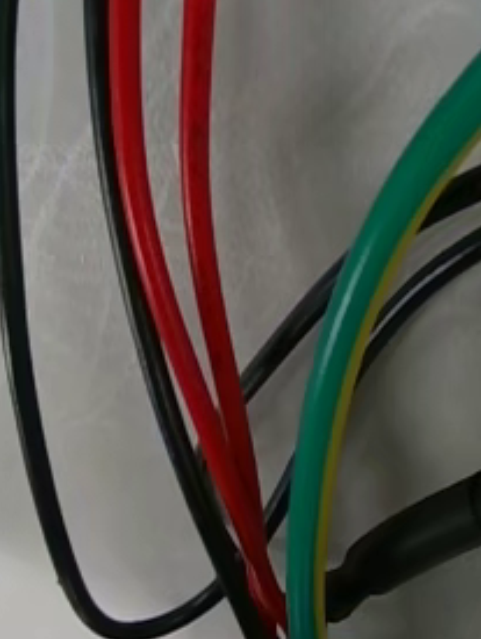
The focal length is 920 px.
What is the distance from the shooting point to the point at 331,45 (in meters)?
0.096

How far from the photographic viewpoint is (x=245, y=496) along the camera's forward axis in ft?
0.311

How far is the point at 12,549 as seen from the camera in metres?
0.160

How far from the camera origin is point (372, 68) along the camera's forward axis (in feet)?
0.309

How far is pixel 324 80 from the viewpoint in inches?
3.84

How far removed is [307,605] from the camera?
0.088 metres

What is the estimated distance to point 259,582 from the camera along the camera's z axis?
3.78 inches
